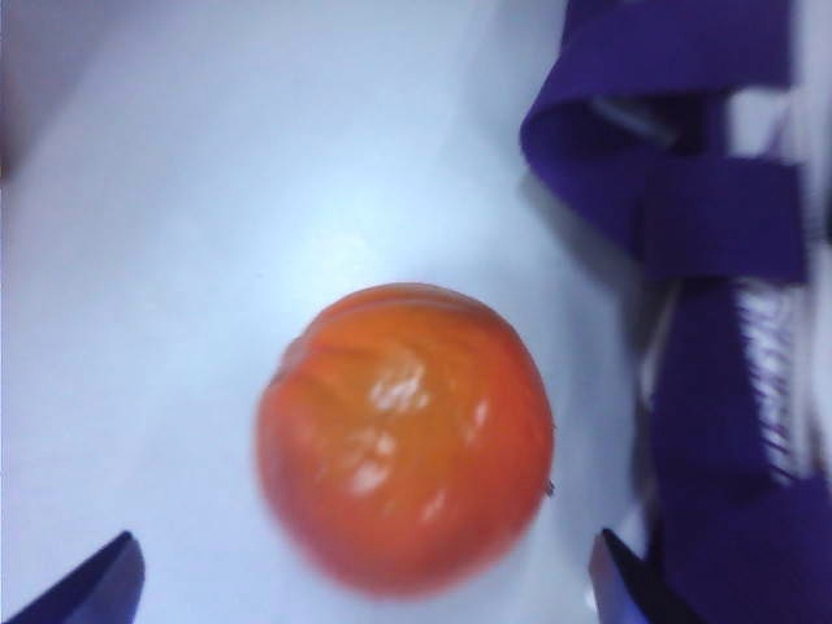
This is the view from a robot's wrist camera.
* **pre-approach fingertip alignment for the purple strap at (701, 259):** Right by 8.6 cm, up by 0.6 cm.
